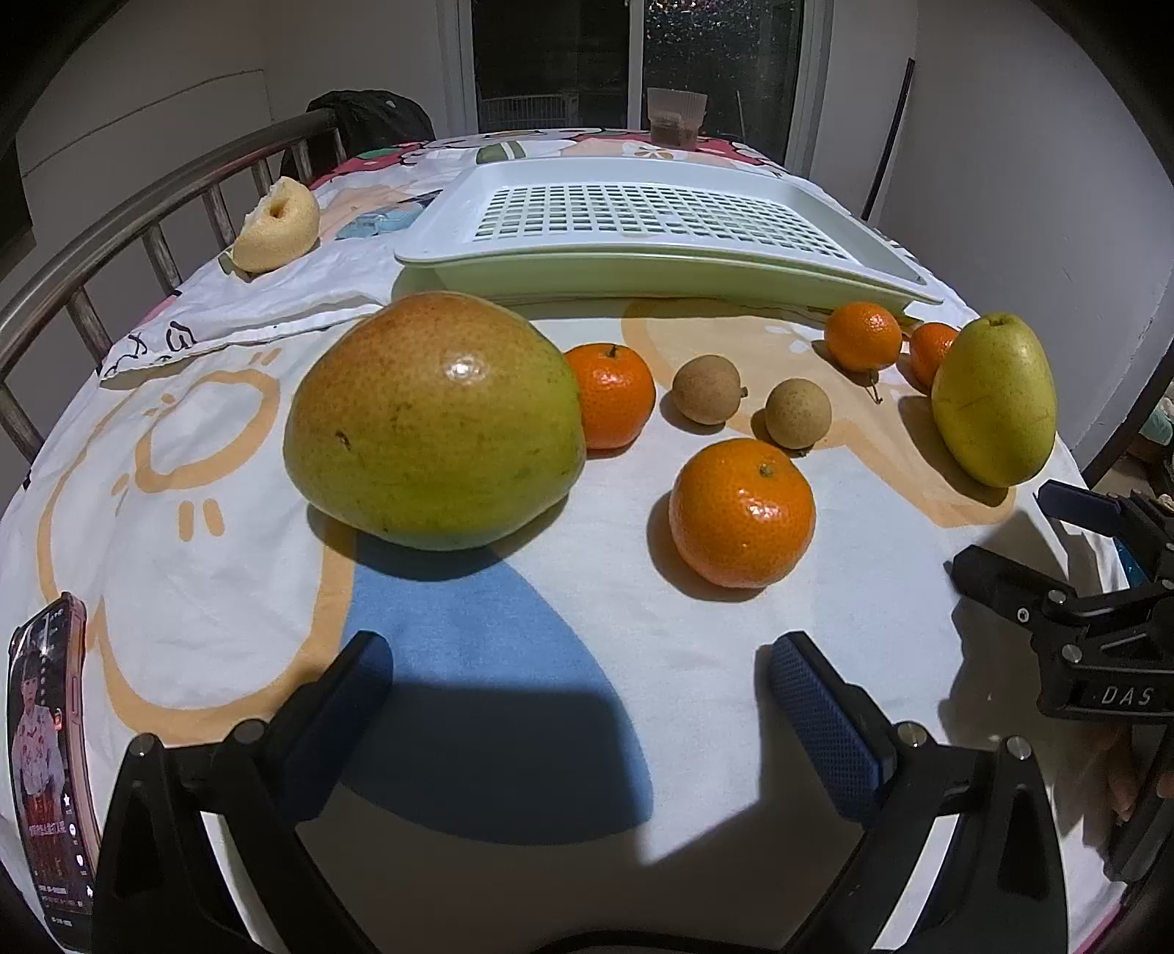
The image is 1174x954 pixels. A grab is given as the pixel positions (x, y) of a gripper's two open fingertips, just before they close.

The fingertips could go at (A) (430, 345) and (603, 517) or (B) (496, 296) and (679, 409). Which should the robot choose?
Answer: A

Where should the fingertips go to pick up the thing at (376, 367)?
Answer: [[280, 444], [594, 401]]

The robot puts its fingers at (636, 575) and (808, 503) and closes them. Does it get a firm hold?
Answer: Yes

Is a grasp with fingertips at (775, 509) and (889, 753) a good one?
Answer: No

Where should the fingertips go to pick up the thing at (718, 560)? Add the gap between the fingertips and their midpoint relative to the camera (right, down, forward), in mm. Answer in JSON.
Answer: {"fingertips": [[638, 486], [823, 586]], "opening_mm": 62, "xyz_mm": [43, 8, 122]}

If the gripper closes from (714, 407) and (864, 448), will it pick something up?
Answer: No

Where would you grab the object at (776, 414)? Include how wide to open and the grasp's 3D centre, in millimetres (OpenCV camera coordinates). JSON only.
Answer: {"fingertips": [[762, 375], [824, 492]], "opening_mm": 61, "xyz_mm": [78, -29, 153]}

